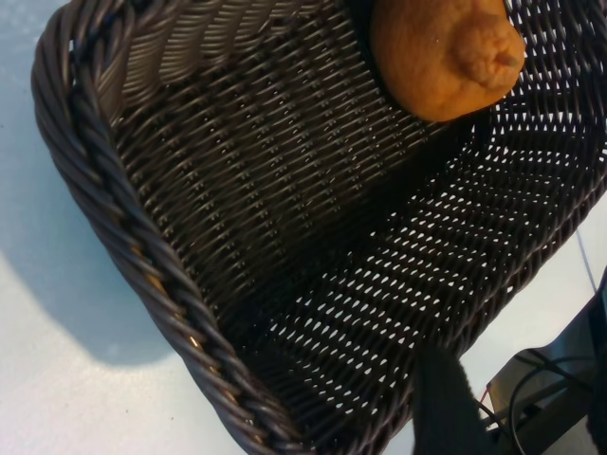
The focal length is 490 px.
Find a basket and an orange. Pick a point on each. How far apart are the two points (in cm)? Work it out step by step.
Basket: at (103, 179), depth ~ 14.1 cm
Orange: at (442, 52), depth ~ 22.8 cm
Gap in the image plane ~ 13.6 cm
Depth gap = 22.8 - 14.1 = 8.7 cm
Distance = sqrt(gap in the image plane**2 + depth gap**2) = sqrt(13.6**2 + 8.7**2) = 16.1 cm
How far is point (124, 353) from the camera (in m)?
0.23
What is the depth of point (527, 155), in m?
0.29
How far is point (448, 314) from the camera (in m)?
0.22
